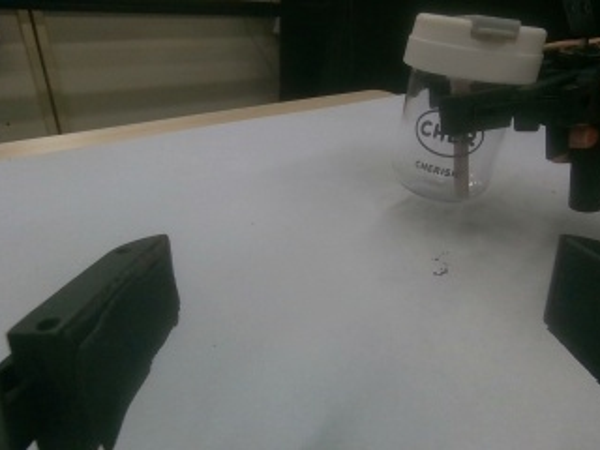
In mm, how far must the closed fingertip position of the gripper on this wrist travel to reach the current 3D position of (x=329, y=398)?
89

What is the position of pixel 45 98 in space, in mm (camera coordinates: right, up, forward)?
(-794, 397, 1295)

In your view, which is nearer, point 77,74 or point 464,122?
point 464,122

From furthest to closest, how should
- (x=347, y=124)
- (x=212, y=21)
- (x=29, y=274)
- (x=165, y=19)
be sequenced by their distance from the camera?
(x=212, y=21), (x=165, y=19), (x=347, y=124), (x=29, y=274)

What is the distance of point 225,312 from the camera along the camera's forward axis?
0.210 meters

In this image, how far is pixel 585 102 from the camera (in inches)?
8.22

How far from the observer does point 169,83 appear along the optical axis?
1554 millimetres

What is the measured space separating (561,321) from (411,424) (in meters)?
0.098

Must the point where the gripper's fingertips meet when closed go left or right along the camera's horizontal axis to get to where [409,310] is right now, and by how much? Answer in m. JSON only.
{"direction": "right", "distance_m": 0.045}

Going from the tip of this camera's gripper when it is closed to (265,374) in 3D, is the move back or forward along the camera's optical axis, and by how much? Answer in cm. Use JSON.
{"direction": "forward", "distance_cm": 6.7}

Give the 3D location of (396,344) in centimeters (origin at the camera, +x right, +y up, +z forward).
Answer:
(4.8, -5.9, 19.9)

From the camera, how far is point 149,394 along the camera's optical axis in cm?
16.7

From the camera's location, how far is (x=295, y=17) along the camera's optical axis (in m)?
1.481

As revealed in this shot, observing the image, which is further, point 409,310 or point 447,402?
point 409,310

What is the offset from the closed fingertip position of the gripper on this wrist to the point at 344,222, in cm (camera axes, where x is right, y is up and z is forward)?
(1.7, 0.9, 18.4)

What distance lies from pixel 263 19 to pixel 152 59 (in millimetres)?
487

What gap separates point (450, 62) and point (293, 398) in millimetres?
201

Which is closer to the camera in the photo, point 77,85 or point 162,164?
point 162,164

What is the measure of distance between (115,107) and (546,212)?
4.858 ft

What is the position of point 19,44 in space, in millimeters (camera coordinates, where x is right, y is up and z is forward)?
(-802, 519, 1188)

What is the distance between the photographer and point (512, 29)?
217mm

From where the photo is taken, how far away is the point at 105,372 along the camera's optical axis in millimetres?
68

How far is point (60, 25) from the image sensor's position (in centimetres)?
124.3

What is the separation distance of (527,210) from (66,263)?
1.120ft

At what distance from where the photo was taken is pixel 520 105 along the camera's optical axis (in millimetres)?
219

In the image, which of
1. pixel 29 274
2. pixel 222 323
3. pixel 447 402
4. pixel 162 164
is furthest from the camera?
pixel 162 164

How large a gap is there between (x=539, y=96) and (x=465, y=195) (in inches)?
3.28
